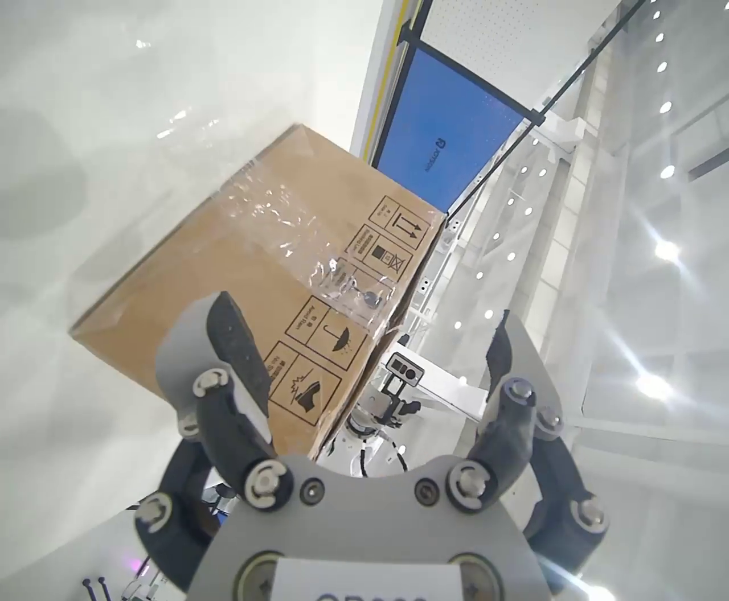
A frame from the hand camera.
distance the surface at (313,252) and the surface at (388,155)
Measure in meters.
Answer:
About 3.017 m, straight-line.
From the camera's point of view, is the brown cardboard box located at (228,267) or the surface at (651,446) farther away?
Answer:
The surface at (651,446), by depth.
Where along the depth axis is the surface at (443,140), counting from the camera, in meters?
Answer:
It's 2.375 m away.
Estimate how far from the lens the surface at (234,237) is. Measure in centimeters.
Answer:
Approximately 19.1 cm.
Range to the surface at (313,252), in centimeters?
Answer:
Around 20.2 cm.
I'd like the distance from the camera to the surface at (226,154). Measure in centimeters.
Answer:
18.9 cm, roughly.
